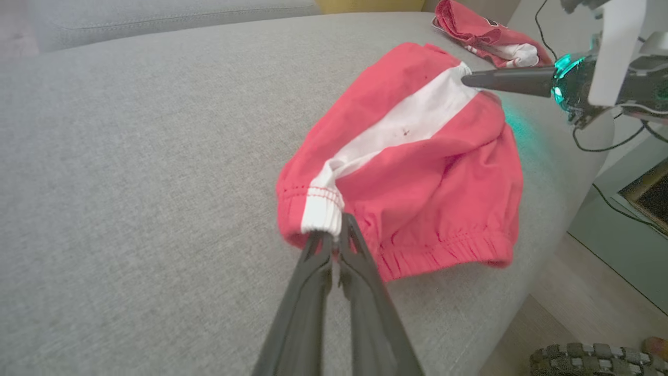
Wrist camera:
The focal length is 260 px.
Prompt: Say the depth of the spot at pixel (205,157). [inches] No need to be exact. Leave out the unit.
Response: 7

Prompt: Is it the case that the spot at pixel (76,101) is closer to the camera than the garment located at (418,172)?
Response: no

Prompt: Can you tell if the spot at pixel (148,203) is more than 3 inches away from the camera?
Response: yes

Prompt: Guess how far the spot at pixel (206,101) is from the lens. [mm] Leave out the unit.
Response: 216

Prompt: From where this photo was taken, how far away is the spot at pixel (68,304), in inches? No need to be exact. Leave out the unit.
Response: 5

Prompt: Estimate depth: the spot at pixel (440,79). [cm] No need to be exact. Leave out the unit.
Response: 23

